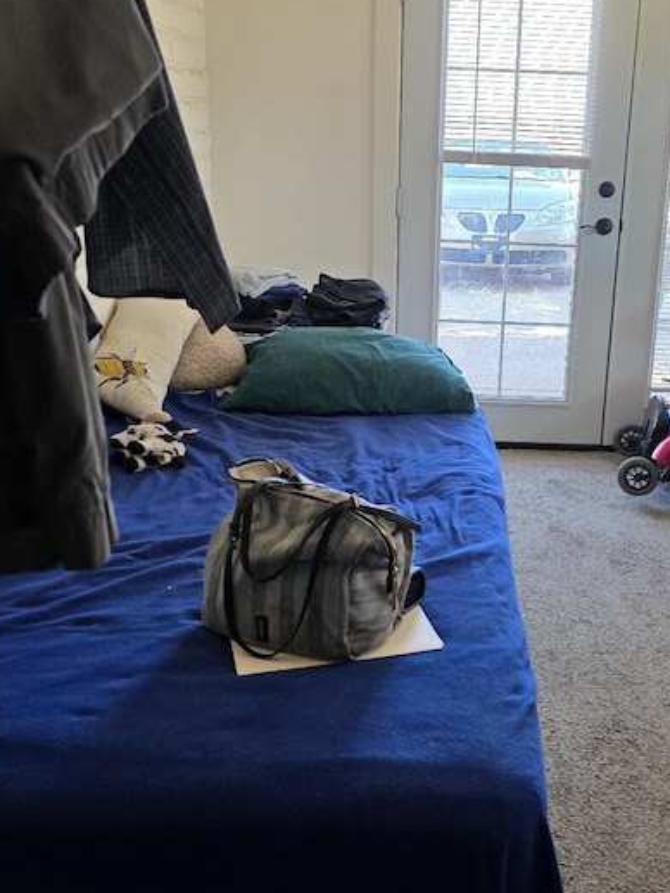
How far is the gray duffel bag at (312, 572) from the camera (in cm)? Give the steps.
Endpoints: (202, 573), (424, 575)
Real span ≈ 32.4 cm
Span in pixels = √((424 − 202)² + (575 − 573)²) = 222 px
Focal length ≈ 850 px
Depth = focal length × real span / span in pixels = 850 × 32.4 / 222 = 124.1 cm
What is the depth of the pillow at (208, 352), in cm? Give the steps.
Endpoints: (176, 363), (246, 363)
Real span ≈ 19.9 cm
Span in pixels = 246 − 176 = 70 px
Depth = focal length × real span / span in pixels = 850 × 19.9 / 70 = 241.6 cm
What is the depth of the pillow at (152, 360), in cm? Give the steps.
Endpoints: (167, 299), (130, 419)
Real span ≈ 32.8 cm
Span in pixels = √((167 − 130)² + (419 − 299)²) = 126 px
Depth = focal length × real span / span in pixels = 850 × 32.8 / 126 = 221.3 cm
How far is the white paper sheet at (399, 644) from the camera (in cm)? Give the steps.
Endpoints: (232, 658), (433, 627)
Real span ≈ 30.5 cm
Span in pixels = √((433 − 232)² + (658 − 627)²) = 203 px
Depth = focal length × real span / span in pixels = 850 × 30.5 / 203 = 127.7 cm
